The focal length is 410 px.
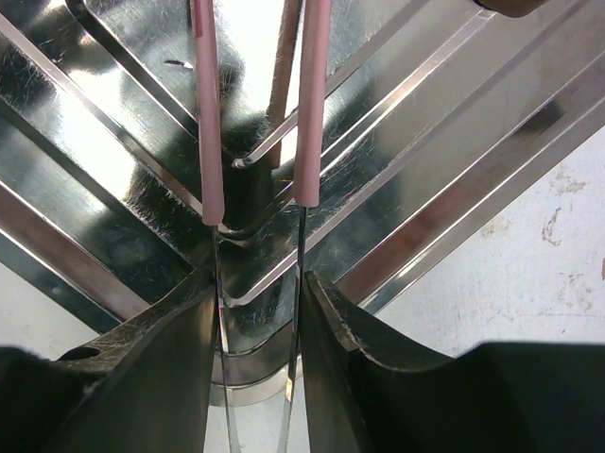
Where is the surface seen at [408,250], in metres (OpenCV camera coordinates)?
(0.046, 0.010, 0.184)

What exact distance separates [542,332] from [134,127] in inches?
8.74

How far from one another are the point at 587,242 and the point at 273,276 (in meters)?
0.153

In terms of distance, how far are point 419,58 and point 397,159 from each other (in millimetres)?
40

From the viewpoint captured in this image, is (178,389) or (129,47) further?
(129,47)

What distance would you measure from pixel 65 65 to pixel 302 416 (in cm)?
19.2

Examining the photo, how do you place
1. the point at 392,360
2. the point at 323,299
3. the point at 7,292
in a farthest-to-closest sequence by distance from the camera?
the point at 7,292, the point at 323,299, the point at 392,360

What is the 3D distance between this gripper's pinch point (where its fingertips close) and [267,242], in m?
0.030

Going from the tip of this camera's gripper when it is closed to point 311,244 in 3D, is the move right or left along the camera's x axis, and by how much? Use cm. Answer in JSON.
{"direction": "right", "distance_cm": 2.0}

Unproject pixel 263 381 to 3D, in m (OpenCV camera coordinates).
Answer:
(-0.018, 0.072, 0.189)

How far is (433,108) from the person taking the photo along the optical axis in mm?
170

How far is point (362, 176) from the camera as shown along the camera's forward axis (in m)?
0.174

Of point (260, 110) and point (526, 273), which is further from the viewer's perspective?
point (526, 273)

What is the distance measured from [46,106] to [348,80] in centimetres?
11.3

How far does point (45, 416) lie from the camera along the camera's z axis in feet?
0.121

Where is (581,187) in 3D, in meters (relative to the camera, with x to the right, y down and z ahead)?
(0.127, -0.018, 0.198)

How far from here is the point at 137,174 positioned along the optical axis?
0.155 m

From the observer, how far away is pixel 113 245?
0.533 feet

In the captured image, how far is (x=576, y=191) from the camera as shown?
198mm

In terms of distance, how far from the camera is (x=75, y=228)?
6.19 inches

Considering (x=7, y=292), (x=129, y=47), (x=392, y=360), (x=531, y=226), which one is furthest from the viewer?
(x=531, y=226)

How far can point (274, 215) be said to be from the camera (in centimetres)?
17.3

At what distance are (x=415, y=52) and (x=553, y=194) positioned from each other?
0.311 feet

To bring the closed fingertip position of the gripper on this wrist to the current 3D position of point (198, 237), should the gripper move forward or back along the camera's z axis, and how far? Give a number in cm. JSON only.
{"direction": "forward", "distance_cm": 2.0}

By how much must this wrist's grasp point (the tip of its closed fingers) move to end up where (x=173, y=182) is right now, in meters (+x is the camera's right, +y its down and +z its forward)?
(-0.035, -0.035, 0.011)

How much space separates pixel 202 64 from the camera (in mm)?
130
